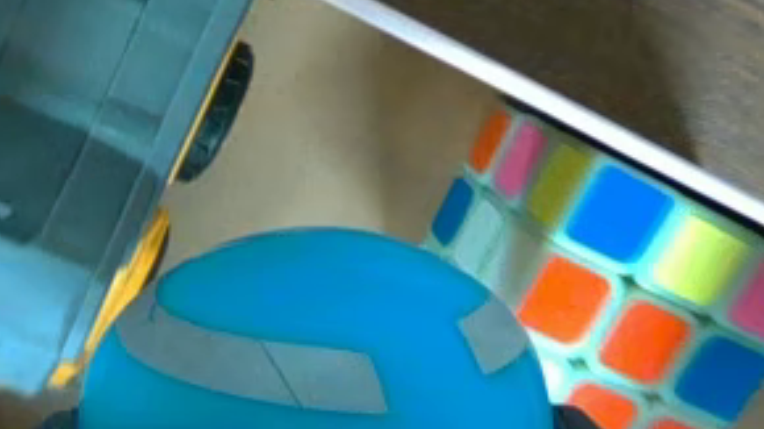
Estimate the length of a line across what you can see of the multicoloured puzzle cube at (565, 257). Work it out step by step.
Actual span ≈ 7.4 cm
Edges: (456, 183), (756, 387)
Span in pixels = sqrt((756 - 456)^2 + (387 - 183)^2) = 363 px
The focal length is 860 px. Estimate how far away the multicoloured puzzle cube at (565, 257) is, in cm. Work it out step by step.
Distance from the camera = focal length * actual span / span in pixels = 860 * 7.4 / 363 = 17.5 cm
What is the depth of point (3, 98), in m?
0.136
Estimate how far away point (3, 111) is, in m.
0.135
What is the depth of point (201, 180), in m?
0.207
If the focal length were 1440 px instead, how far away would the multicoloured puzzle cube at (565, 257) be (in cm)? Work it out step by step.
Distance from the camera = focal length * actual span / span in pixels = 1440 * 7.4 / 363 = 29.4 cm
